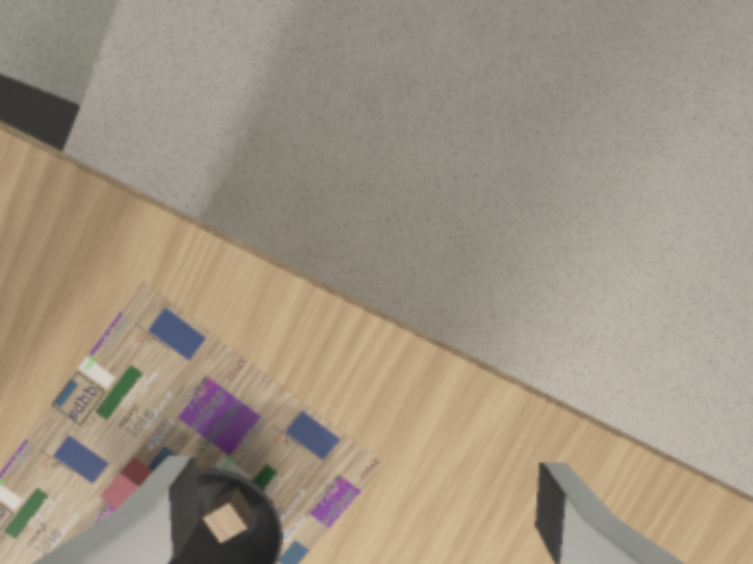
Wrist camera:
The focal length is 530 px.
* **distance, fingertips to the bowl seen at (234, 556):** 40.0 cm.
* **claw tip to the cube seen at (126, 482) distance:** 37.9 cm.
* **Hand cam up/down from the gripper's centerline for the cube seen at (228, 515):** Down.
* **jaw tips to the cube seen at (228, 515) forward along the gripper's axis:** 27.9 cm.
